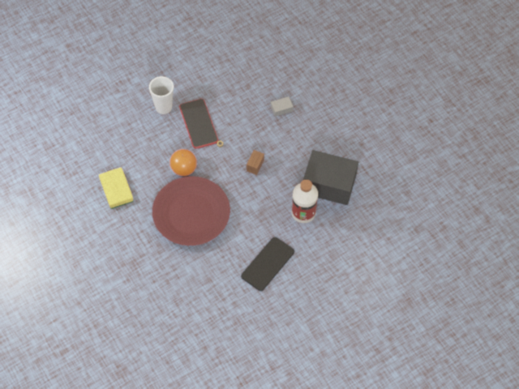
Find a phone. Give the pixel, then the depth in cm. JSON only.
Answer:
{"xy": [268, 263], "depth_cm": 289.6}

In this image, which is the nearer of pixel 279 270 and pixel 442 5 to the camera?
pixel 279 270

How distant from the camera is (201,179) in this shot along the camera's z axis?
299.8 centimetres

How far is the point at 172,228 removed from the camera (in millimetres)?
2944

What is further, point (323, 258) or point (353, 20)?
point (353, 20)

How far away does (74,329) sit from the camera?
9.233 feet

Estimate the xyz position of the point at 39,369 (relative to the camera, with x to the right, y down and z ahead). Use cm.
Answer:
(-54.5, 43.3, 276.4)

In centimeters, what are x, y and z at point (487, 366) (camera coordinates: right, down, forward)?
(56.8, 42.9, 277.6)

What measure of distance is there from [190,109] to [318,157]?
1.330 ft

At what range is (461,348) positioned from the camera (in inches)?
110.15

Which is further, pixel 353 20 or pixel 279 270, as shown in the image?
pixel 353 20

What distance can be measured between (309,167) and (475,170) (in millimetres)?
466

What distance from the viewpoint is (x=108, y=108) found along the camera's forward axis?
3.128 meters

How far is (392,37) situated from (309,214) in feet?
2.158

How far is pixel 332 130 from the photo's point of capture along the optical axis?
10.166 ft

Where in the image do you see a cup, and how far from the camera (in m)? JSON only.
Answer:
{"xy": [162, 94], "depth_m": 3.115}

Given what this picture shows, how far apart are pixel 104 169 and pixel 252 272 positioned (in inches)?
20.03

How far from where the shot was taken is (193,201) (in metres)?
2.985

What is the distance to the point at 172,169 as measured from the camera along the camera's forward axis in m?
2.999
